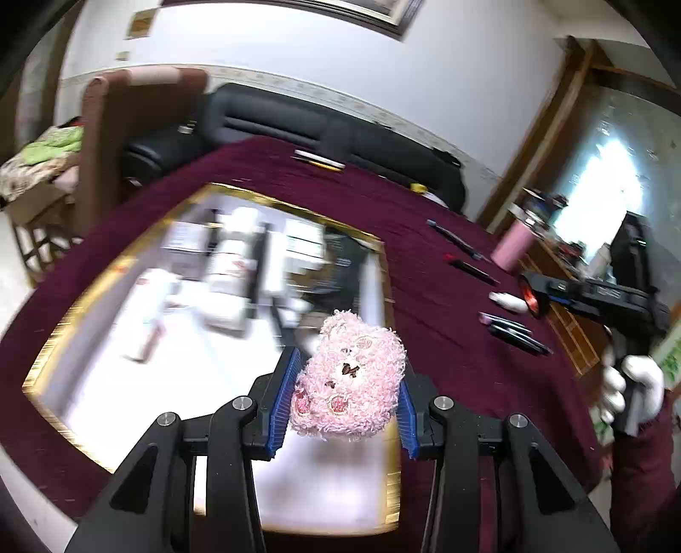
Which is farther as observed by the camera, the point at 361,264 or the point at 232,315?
the point at 361,264

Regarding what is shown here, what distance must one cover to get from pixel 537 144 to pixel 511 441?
1.965 m

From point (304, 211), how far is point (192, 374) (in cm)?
22.5

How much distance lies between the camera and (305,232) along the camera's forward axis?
27.8cm

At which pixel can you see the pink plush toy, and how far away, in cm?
[349, 378], 9.1 cm

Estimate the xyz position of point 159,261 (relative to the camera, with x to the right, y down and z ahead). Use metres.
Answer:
(-0.168, -0.025, 0.198)

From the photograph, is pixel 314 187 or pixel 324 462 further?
pixel 314 187

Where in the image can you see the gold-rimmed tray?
(385,277)

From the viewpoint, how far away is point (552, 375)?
34.4 cm

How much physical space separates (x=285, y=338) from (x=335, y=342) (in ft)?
0.357

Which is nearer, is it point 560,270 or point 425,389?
point 425,389

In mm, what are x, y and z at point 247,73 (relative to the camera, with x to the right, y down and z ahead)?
(-610, -1399, 1185)

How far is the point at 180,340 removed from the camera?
0.545ft

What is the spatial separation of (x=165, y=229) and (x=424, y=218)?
1.846ft

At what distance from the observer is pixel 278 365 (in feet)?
0.321

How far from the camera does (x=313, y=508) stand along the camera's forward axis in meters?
0.120

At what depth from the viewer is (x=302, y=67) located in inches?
47.33

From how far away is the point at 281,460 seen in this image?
5.46 inches

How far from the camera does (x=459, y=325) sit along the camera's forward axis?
0.333 metres
